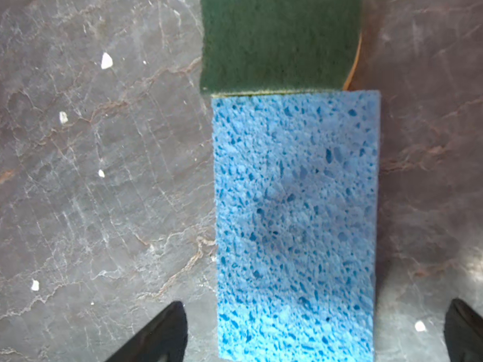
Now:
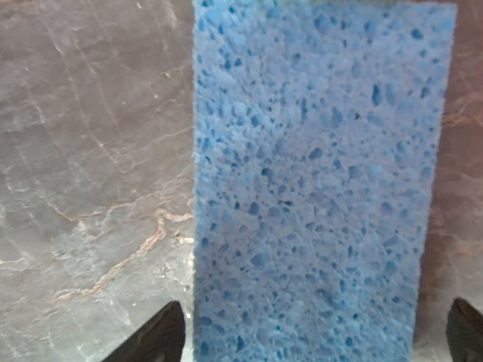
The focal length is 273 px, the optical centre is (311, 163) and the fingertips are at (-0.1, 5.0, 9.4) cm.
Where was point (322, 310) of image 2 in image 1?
[303, 313]
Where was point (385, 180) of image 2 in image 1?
[340, 216]
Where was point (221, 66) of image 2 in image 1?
[229, 143]
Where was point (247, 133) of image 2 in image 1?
[246, 185]
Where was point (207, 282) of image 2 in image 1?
[225, 288]
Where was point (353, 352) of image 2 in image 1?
[328, 348]
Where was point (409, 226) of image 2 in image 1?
[360, 250]
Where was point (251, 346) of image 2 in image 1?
[256, 339]
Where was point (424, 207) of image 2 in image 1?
[370, 235]
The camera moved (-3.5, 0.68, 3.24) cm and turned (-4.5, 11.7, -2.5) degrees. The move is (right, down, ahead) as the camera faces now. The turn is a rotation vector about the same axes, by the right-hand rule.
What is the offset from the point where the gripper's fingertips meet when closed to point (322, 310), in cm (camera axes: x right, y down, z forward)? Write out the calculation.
In image 1: (303, 313)
Lens distortion: small
With the camera's turn undone = (303, 313) rotated by (4.5, -11.7, 2.5) degrees = (241, 288)
Parallax in x = 241 − 322 = -81 px
Pixels from centre = 241 − 311 = -70 px
Depth = (focal length × move right − pixels from centre × move ahead) ÷ parallax = (273 × (-3.5) − (-70) × 3.24) ÷ (-81) = (-955.5 − (-226.8)) ÷ (-81) = -728.7 ÷ (-81) = 9.0 cm
Right of the camera ≈ 0.4 cm
Down from the camera ≈ 4.6 cm
Offset = (right, down, depth) − fingertips = (0.4, 4.6, 9.0) − (-0.1, 5.0, 9.4) = (0.5, -0.4, -0.4) cm
Would closing now pinch that exact spot? yes
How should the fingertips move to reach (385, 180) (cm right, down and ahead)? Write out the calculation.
In image 1: (340, 216)
Lens distortion: small
With the camera's turn undone = (340, 216) rotated by (4.5, -11.7, 2.5) degrees = (282, 194)
Parallax in x = 282 − 385 = -103 px
Pixels from centre = 282 − 311 = -29 px
Depth = (focal length × move right − pixels from centre × move ahead) ÷ parallax = (273 × (-3.5) − (-29) × 3.24) ÷ (-103) = (-955.5 − (-93.96)) ÷ (-103) = -861.54 ÷ (-103) = 8.4 cm
Right of the camera = (x − centre x) × depth ÷ focal length = (385 − 311) × 8.4 ÷ 273 = 2.3 cm
Down from the camera = (y − centre y) × depth ÷ focal length = (180 − 163) × 8.4 ÷ 273 = 0.5 cm
Offset = (right, down, depth) − fingertips = (2.3, 0.5, 8.4) − (-0.1, 5.0, 9.4) = (2.4, -4.5, -1.0) cm
Would closing now pinch that exact spot? no
